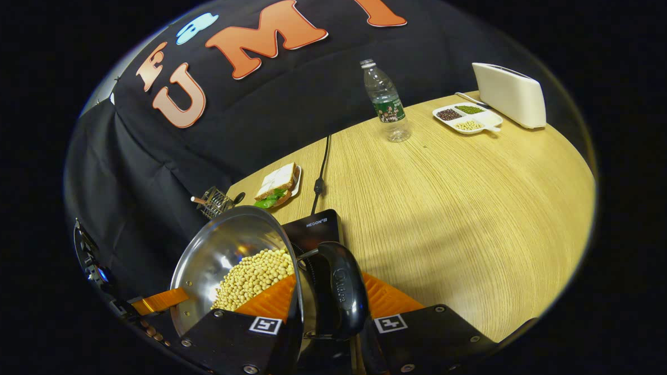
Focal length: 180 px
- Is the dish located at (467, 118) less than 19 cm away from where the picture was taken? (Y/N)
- N
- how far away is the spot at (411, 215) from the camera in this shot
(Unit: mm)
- approximately 236 mm
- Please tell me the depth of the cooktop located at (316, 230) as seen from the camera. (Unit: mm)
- approximately 230 mm
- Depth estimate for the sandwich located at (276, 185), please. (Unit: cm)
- approximately 36.6 cm
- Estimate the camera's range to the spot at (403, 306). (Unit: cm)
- approximately 7.2 cm
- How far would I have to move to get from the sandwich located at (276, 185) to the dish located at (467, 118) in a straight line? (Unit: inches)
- approximately 18.7 in
